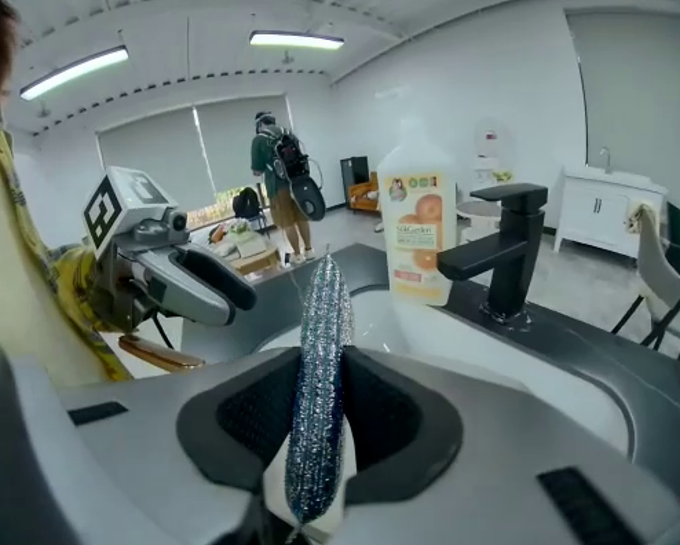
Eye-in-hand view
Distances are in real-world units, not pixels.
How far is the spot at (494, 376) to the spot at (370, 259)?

About 0.34 metres apart.

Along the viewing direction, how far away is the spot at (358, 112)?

Roughly 3.22 metres from the viewpoint.

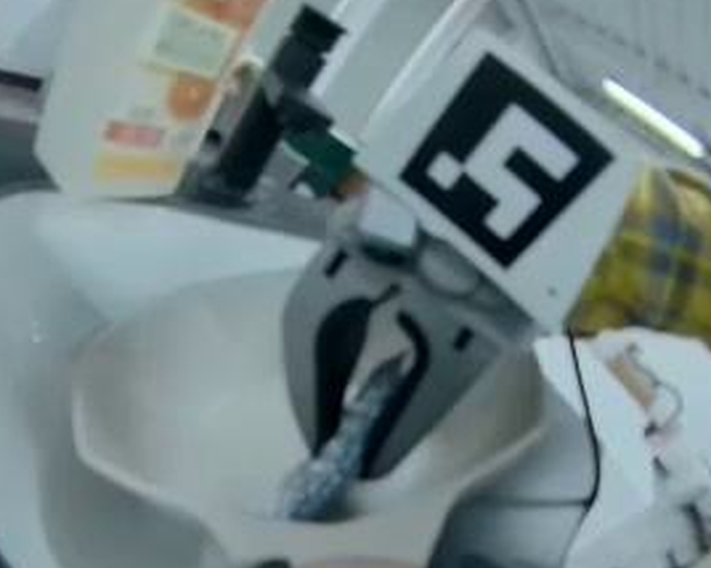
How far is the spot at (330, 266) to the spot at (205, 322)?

About 0.21 metres apart.

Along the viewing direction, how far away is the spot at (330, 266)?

Roughly 0.19 metres from the viewpoint.

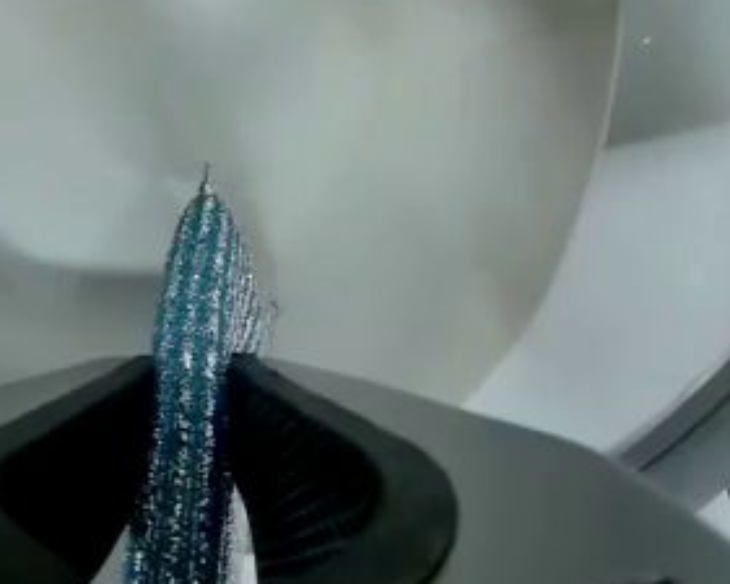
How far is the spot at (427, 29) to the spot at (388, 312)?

About 0.11 metres apart.

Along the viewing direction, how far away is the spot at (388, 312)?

Roughly 0.17 metres from the viewpoint.

